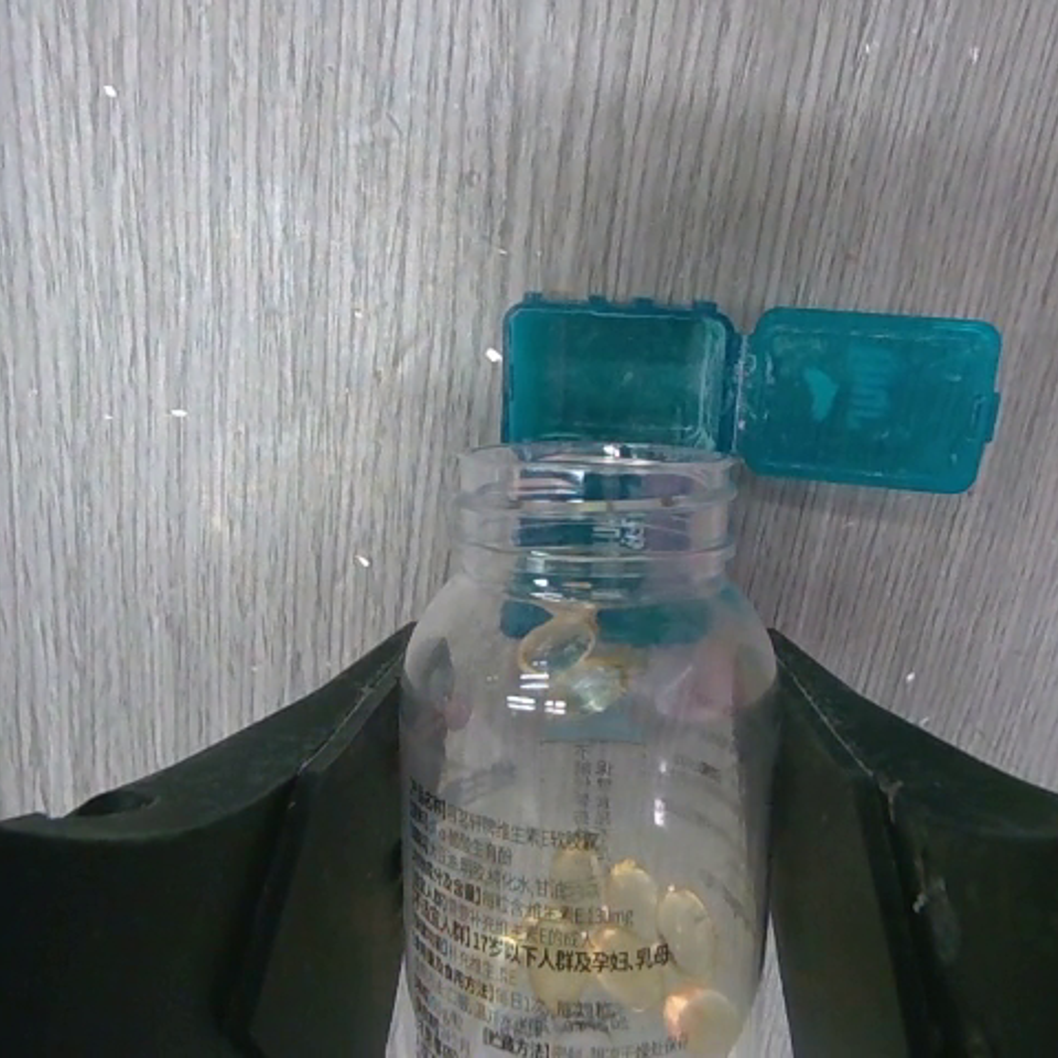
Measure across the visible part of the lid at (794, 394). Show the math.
Real size ~ 7.9 cm
Endpoints: (506, 374), (996, 409)
Apparent size = sqrt((996 - 506)**2 + (409 - 374)**2) = 491 px
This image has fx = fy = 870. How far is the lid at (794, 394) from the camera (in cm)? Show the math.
Depth = focal length * real size / apparent size = 870 * 7.9 / 491 = 14.0 cm
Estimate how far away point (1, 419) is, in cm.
16.3
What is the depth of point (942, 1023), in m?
0.067
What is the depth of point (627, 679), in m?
0.094
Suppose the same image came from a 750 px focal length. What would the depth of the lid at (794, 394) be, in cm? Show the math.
Depth = focal length * real size / apparent size = 750 * 7.9 / 491 = 12.1 cm
